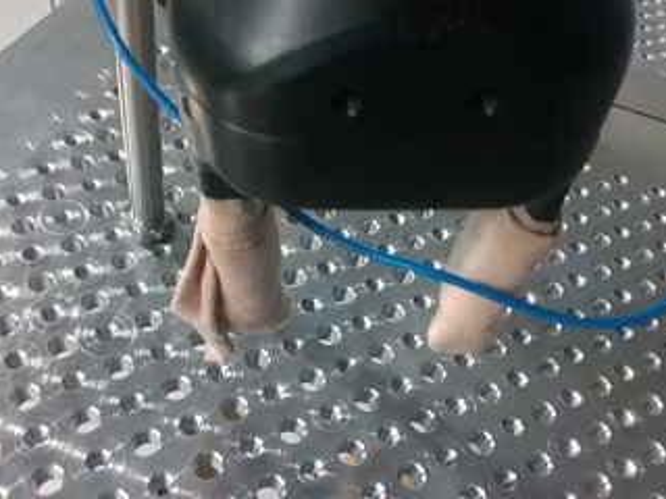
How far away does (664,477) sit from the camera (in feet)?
0.70

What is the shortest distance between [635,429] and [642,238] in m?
0.10

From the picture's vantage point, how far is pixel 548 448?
214mm

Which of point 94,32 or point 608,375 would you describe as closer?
point 608,375

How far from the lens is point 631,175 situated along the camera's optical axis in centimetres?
32.6

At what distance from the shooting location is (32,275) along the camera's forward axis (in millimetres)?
223

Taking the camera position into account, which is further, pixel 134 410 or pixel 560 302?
pixel 560 302

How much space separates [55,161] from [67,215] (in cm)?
3.1

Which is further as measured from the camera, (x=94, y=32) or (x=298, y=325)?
(x=94, y=32)

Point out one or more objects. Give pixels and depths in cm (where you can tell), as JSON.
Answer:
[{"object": "thin metal post", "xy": [142, 125], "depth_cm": 20.7}, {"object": "cable", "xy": [402, 258]}]

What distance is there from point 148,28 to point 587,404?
0.634 ft

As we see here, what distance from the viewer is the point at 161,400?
0.659 feet

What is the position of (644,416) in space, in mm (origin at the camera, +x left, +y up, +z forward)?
(-113, -61, 229)

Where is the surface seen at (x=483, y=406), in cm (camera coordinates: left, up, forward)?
(-5.3, -5.5, 22.0)

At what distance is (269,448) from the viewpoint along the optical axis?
19.7cm

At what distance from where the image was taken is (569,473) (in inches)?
8.25

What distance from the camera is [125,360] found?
209 millimetres
